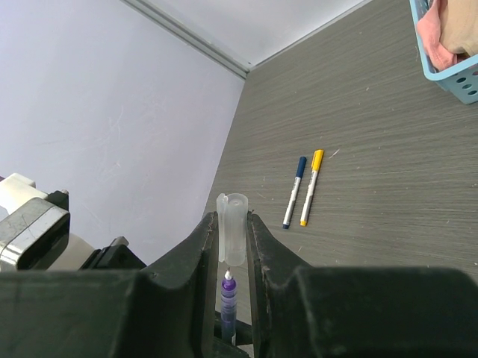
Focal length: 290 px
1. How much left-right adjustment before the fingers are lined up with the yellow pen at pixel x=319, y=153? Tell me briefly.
0.152 metres right, more or less.
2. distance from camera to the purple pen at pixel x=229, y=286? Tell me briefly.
Depth: 0.162 metres.
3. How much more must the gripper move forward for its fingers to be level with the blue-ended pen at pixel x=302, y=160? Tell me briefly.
Approx. 0.306 metres.
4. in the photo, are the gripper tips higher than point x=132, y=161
No.
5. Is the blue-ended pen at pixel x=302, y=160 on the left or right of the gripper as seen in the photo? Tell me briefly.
right
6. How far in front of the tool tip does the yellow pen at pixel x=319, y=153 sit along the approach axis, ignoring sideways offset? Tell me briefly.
0.294 metres more.
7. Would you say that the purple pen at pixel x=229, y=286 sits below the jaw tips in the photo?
Yes.
